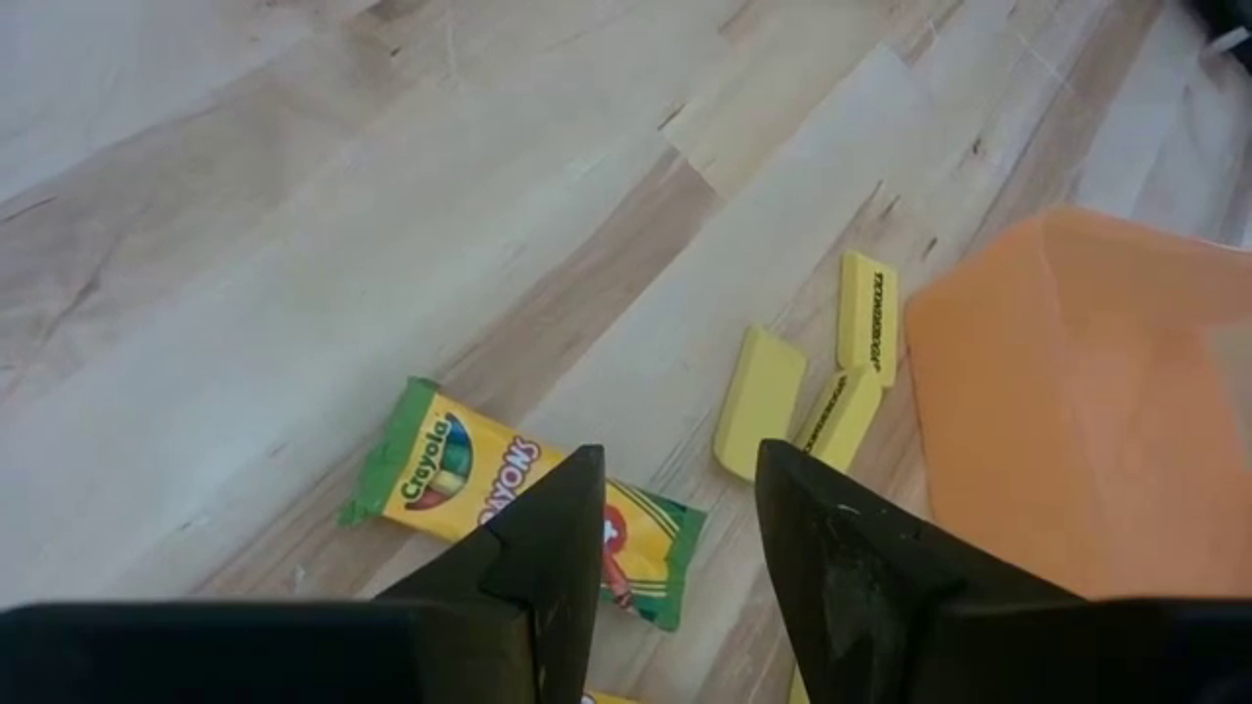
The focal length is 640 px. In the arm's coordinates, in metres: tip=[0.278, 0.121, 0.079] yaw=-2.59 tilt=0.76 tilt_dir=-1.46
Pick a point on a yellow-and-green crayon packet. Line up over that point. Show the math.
Yellow-and-green crayon packet: pixel (472, 470)
Where the gripper would land: (551, 512)
Offset right in the image ≈ -0.026 m
Offset up in the image ≈ 0.009 m
Image right, in the arm's axes = (cos(yaw), sin(yaw)) = (cos(-2.59), sin(-2.59)) = (-0.852, -0.524)
Image up, in the arm's axes = (-sin(yaw), cos(yaw)) = (0.524, -0.852)
Move = offset right × image right + offset up × image up = -0.026 × (-0.852, -0.524) + 0.009 × (0.524, -0.852) = (0.027, 0.006) m
Target = tip + move = (0.278, 0.121) + (0.027, 0.006) = (0.305, 0.127) m
Length of the move = √(0.027² + 0.006²) = 0.028 m
Lined up before moving (within 0.02 m)? 0.028 ≥ 0.02, so no
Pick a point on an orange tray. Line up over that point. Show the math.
Orange tray: pixel (1096, 394)
Where the gripper would land: (551, 512)
Offset right in the image ≈ 0.275 m
Offset up in the image ≈ 0.065 m
Image right, in the arm's axes = (cos(yaw), sin(yaw)) = (cos(-2.59), sin(-2.59)) = (-0.852, -0.524)
Image up, in the arm's axes = (-sin(yaw), cos(yaw)) = (0.524, -0.852)
Move = offset right × image right + offset up × image up = 0.275 × (-0.852, -0.524) + 0.065 × (0.524, -0.852) = (-0.200, -0.199) m
Target = tip + move = (0.278, 0.121) + (-0.200, -0.199) = (0.078, -0.078) m
Length of the move = √((-0.200)² + (-0.199)²) = 0.282 m
Lined up before moving (within 0.02 m)? 0.282 ≥ 0.02, so no
